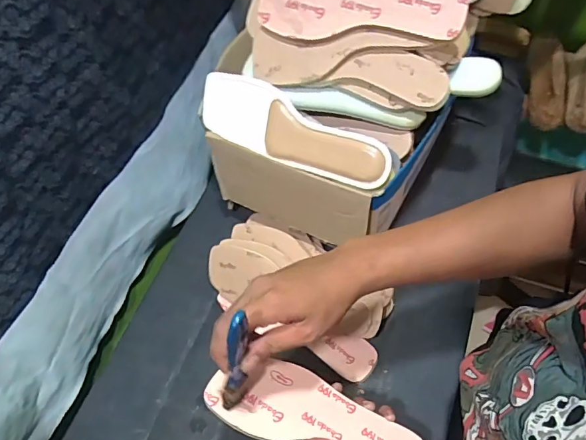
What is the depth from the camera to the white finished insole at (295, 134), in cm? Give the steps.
Edges: (203, 95), (391, 170)
Actual size parallel to the image plane ≈ 25.4 cm
Size in the image = √((391 - 203)² + (170 - 95)²) = 202 px
Focal length ≈ 430 px
Depth = focal length · actual size / size in the image = 430 · 25.4 / 202 = 54.1 cm
